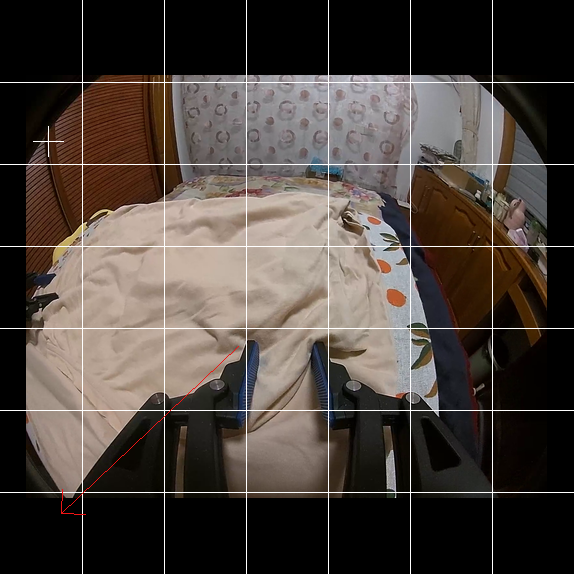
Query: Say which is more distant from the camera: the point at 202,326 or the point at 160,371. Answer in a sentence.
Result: I think the point at 202,326.
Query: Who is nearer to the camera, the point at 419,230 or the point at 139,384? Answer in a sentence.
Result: That would be the point at 139,384.
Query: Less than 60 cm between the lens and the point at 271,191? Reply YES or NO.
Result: NO.
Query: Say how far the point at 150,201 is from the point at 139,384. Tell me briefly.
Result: Just about 138.5 cm.
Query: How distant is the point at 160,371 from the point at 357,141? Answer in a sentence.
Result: It's about 204.8 cm.
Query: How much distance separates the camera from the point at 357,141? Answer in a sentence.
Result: Its depth is about 133.2 cm.
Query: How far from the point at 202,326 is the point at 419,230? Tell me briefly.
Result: approx 189.9 cm
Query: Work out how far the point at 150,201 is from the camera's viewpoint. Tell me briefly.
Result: 100.1 cm, roughly.
